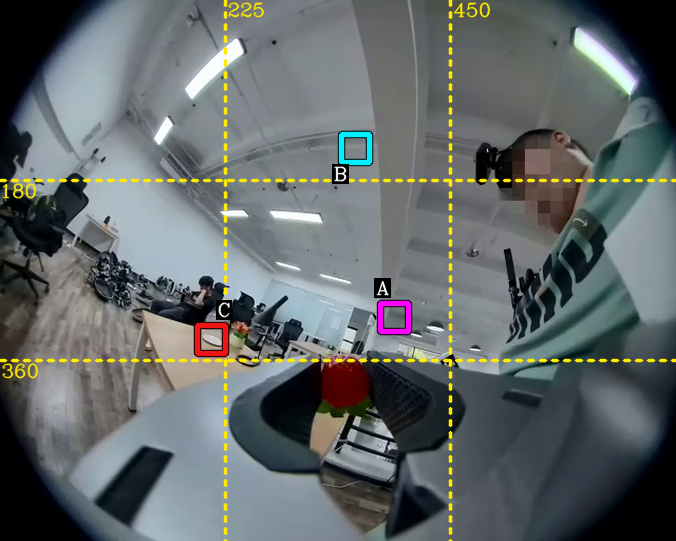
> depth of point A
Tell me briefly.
Close to 6.5 metres.
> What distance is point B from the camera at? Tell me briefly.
The depth is 2.1 metres.
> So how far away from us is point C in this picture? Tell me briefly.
0.9 metres.
